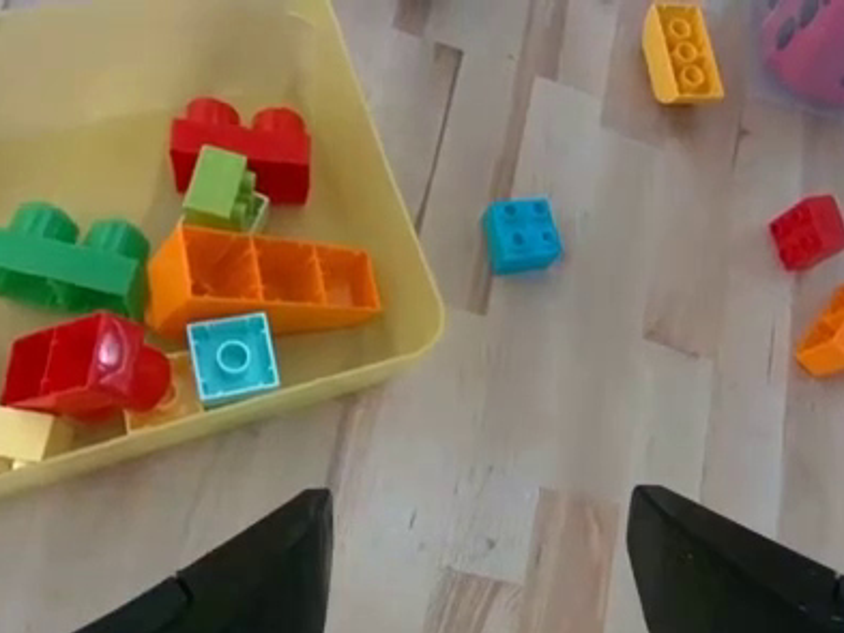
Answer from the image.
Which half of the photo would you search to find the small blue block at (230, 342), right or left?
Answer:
left
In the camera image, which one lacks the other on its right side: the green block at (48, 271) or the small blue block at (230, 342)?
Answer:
the small blue block
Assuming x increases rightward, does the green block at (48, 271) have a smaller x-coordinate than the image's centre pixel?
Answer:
yes
